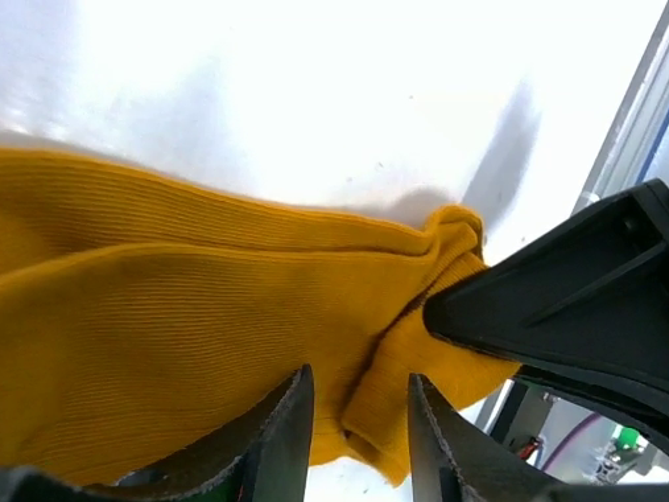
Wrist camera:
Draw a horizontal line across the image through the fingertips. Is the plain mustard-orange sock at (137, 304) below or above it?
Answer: above
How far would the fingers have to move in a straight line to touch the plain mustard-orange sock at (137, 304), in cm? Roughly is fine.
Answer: 7 centimetres
